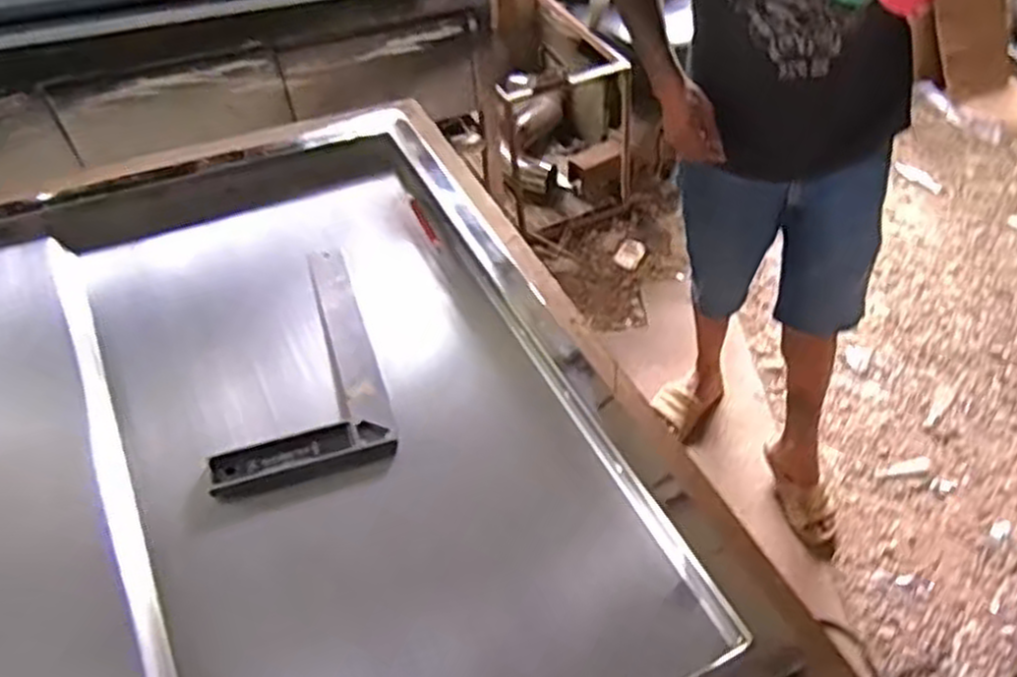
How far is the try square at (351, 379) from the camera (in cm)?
89.3
